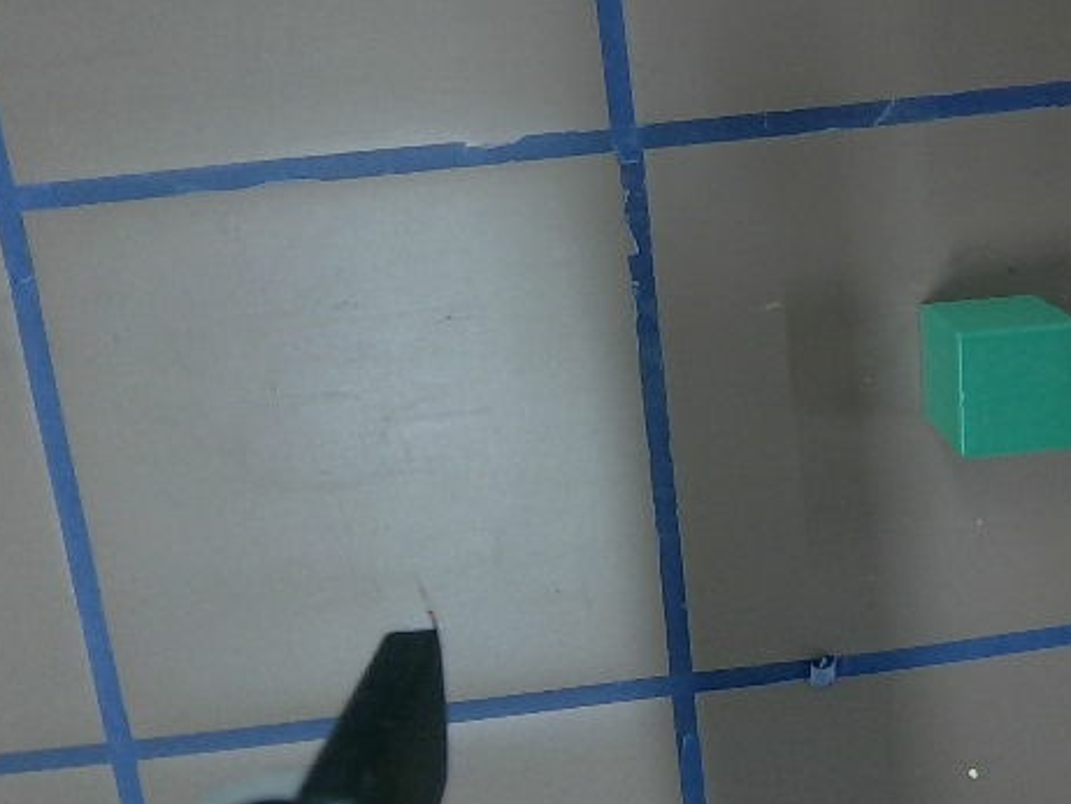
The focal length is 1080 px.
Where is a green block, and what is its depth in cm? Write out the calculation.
Pixel: (1007, 356)
Edges: (1000, 297), (1010, 455)
Apparent span = sqrt((1010 - 1000)**2 + (455 - 297)**2) = 158 px
Actual span ~ 6.4 cm
Distance = focal length * actual span / apparent span = 1080 * 6.4 / 158 = 43.7 cm
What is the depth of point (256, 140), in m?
0.412
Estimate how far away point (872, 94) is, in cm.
42.6
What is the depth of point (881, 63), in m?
0.424
